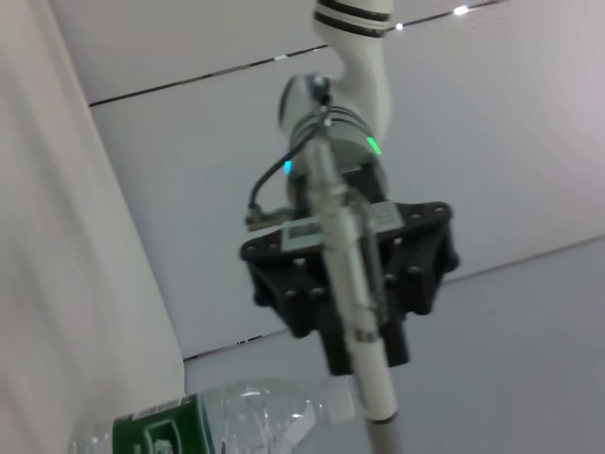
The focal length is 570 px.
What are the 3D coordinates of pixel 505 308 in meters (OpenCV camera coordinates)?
(0.290, 0.119, 0.852)

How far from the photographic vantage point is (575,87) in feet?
2.87

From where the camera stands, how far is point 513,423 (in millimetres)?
660

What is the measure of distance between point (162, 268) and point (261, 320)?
176 millimetres

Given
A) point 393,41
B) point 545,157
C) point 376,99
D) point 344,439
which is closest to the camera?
point 376,99

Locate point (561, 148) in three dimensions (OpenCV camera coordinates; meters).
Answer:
(0.394, -0.125, 0.902)

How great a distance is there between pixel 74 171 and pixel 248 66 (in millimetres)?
310

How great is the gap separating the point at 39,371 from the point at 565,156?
32.27 inches

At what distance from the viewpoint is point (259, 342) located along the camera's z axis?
902 mm

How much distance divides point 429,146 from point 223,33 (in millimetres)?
336

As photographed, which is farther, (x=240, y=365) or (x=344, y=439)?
(x=240, y=365)

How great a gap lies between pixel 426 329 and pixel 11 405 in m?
0.64

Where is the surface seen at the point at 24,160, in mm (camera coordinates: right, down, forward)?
(-210, -50, 426)

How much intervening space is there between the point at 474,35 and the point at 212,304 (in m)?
0.55

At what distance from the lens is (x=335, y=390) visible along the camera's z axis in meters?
0.37

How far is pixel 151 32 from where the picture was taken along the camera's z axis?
727 mm

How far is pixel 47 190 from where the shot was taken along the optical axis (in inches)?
18.12

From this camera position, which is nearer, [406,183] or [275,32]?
[275,32]

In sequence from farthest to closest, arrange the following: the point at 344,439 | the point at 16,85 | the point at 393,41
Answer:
1. the point at 393,41
2. the point at 344,439
3. the point at 16,85

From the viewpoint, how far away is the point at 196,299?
0.87 m

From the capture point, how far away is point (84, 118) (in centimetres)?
66.6

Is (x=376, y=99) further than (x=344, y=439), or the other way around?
(x=344, y=439)

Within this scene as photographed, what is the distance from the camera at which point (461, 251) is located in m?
0.93
